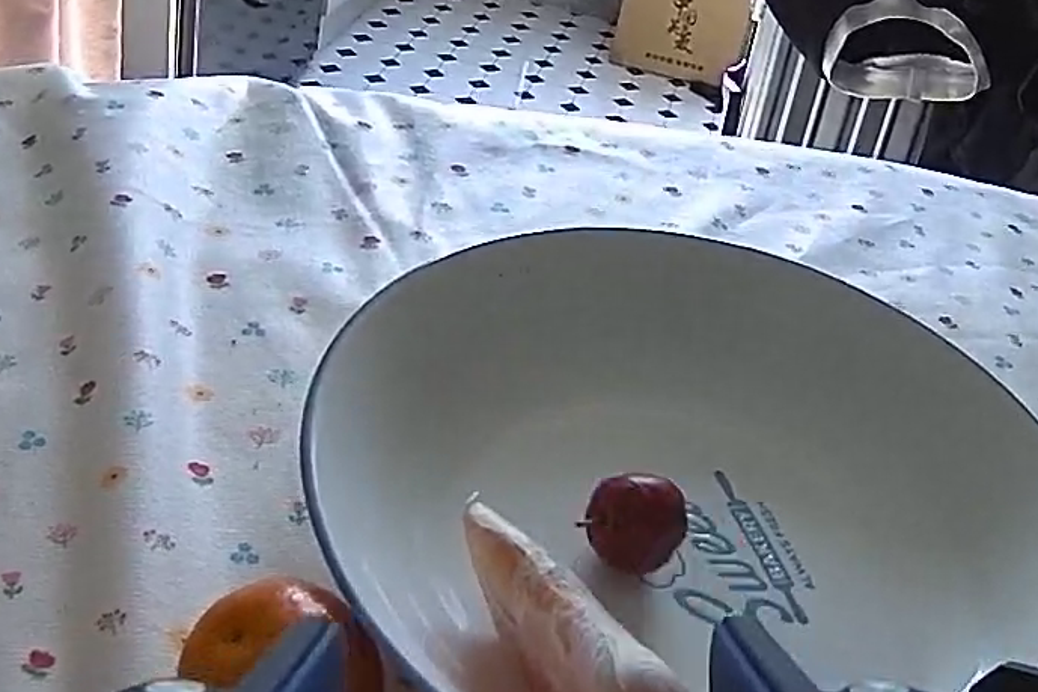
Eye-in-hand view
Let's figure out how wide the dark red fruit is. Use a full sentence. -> The breadth of the dark red fruit is about 0.025 meters.
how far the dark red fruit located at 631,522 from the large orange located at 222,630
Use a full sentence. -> The distance separating the dark red fruit located at 631,522 and the large orange located at 222,630 is roughly 0.103 meters.
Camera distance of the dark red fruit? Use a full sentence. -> The z-distance from the camera to the dark red fruit is 0.265 meters.
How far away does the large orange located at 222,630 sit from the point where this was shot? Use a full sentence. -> The camera sees the large orange located at 222,630 at a depth of 0.206 meters.
